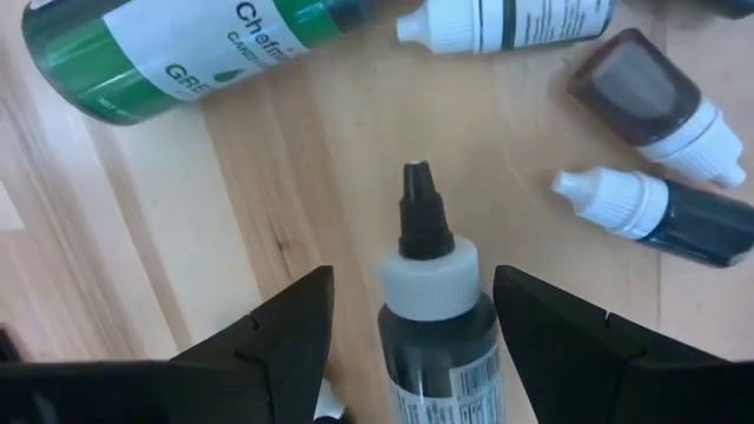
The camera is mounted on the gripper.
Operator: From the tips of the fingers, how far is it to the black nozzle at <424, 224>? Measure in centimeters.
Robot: 1.9
